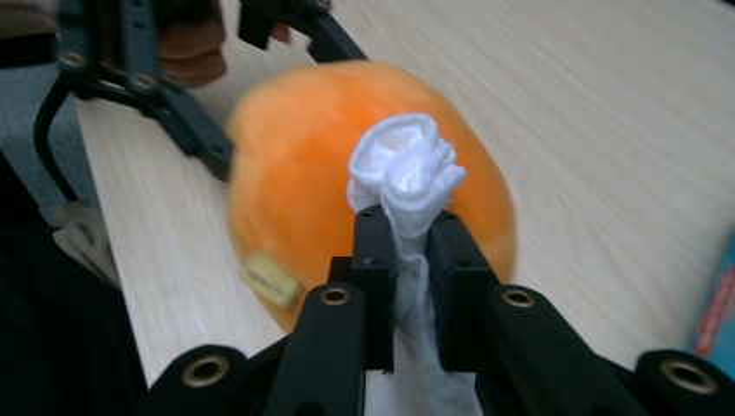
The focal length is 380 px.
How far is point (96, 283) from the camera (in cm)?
29.3
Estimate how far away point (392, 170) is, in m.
0.096
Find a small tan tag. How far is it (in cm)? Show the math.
Location: (274, 285)
Endpoints: (259, 293), (280, 268)
Size in pixels = √((280 - 259)² + (293 - 268)²) = 33 px
Actual size ≈ 1.0 cm
Depth = focal length · actual size / size in pixels = 380 · 1.0 / 33 = 11.5 cm
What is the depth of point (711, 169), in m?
0.263
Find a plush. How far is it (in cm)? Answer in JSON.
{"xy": [302, 117], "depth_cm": 13.7}
